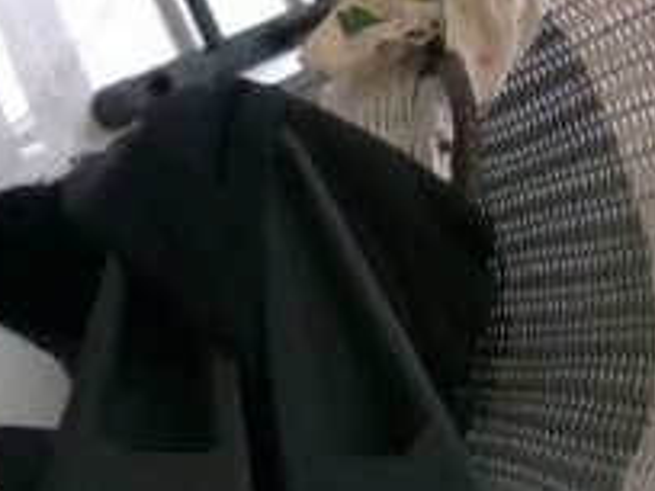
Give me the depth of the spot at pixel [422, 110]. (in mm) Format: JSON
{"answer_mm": 584}

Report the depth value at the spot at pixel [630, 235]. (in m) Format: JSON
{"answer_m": 0.880}

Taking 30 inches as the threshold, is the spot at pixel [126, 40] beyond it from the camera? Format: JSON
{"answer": true}

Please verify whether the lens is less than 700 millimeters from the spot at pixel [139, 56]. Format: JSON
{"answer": false}

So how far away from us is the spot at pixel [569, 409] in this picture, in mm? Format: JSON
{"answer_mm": 902}

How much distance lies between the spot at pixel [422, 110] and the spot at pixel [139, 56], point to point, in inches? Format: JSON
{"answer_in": 18.6}

